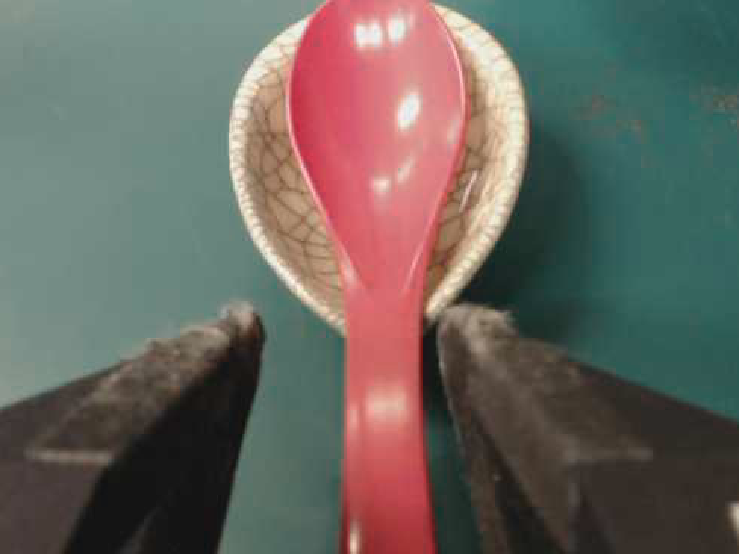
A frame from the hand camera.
Input: Please tell me the depth of pixel (638, 426) as seen from the camera.
(A) 6cm
(B) 10cm
(C) 3cm
Output: B
Input: Can you measure pixel (636, 351) to pixel (495, 473)?
(A) 3cm
(B) 7cm
Output: B
Input: What's the as-the-crow-flies distance from pixel (335, 483) to pixel (638, 426)?
(A) 14cm
(B) 9cm
Output: B
Input: I'd like the distance from the camera to pixel (458, 208).
(A) 20cm
(B) 9cm
(C) 14cm
(D) 29cm
Output: A
Input: Give the depth of pixel (495, 473) relative to the camera.
(A) 6cm
(B) 13cm
Output: B
